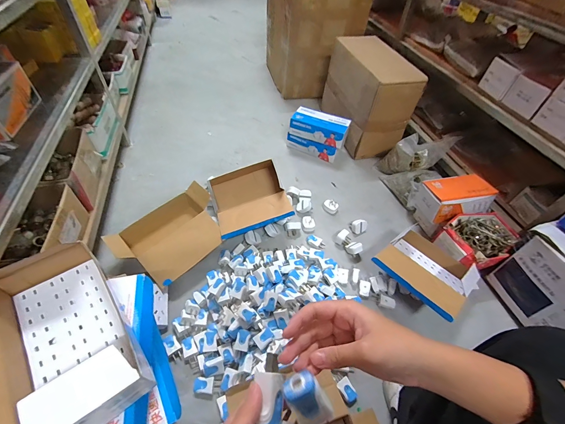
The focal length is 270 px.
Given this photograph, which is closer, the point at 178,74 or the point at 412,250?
the point at 412,250

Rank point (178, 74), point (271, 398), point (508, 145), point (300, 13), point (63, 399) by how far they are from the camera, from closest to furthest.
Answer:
point (271, 398) < point (63, 399) < point (508, 145) < point (300, 13) < point (178, 74)

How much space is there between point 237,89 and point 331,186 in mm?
852

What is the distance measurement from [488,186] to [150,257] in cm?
97.6

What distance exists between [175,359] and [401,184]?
88.1 centimetres

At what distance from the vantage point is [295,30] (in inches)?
44.49

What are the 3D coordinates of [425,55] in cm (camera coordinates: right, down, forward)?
(52.2, -56.9, 100.1)

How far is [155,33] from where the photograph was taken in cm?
181.0

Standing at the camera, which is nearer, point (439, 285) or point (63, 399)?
point (63, 399)

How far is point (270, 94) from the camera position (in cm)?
144.6

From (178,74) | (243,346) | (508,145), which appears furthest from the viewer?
(178,74)

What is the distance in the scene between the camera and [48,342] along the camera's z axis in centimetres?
35.1

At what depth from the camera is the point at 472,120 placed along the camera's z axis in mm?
1006

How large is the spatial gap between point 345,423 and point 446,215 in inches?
23.77

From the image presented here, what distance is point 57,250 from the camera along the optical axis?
0.382 metres

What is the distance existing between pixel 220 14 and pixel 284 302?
2367 mm

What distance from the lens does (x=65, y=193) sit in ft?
2.066

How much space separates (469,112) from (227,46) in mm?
1515

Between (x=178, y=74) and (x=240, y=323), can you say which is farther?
(x=178, y=74)

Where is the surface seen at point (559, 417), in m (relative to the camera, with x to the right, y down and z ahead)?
(0.207, 0.153, 0.204)

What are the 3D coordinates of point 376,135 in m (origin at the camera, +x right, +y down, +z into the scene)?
(0.361, -0.294, 1.055)

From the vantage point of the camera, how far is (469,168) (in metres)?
0.960

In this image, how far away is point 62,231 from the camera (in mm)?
594
